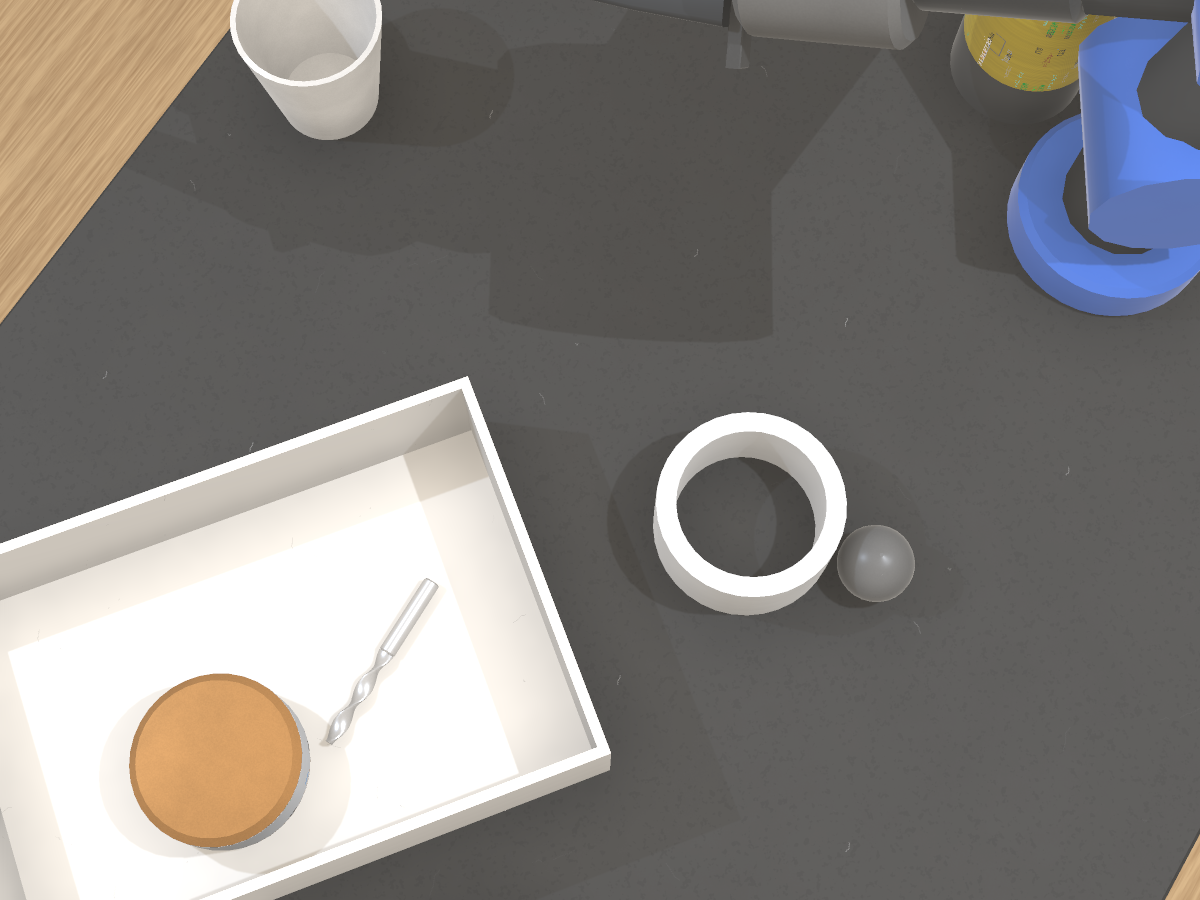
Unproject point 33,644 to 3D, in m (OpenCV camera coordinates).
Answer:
(-0.294, 0.101, 0.923)

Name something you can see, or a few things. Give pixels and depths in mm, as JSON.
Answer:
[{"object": "can", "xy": [219, 762], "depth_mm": 871}]

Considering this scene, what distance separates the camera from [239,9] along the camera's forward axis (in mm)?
935

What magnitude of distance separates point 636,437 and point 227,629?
0.781ft

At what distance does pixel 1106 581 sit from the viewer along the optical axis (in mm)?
936

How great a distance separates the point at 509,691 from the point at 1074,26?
44.5 centimetres

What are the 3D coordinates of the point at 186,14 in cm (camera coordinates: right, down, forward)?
(-45.0, -47.4, 193.6)

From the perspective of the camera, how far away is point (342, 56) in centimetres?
101.6

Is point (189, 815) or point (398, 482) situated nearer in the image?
point (189, 815)

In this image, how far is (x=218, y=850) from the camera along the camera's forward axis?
2.914 ft

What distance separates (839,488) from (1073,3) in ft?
1.180

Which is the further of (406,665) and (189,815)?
(406,665)

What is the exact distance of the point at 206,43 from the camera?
192.6cm

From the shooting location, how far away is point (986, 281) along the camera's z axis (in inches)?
38.70

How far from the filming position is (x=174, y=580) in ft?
3.058

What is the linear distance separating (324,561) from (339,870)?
16.1 cm

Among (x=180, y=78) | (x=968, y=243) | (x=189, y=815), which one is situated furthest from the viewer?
(x=180, y=78)

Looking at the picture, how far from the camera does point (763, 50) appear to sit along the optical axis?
102.2 centimetres
